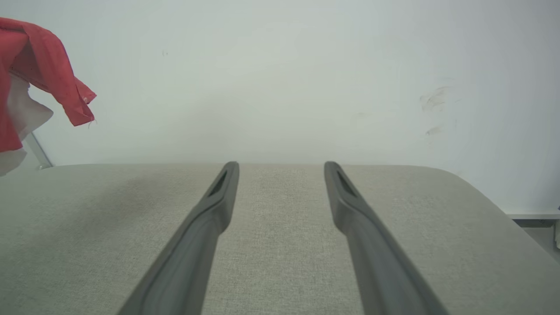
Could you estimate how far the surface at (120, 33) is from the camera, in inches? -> 22.2 in.
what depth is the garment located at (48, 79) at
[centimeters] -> 23.4 cm.
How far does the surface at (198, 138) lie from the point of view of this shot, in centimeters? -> 68.6 cm.
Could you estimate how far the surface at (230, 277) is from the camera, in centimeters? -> 25.1 cm.
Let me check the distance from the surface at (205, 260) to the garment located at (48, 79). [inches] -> 12.7 in.
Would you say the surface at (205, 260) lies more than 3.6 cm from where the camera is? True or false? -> True.
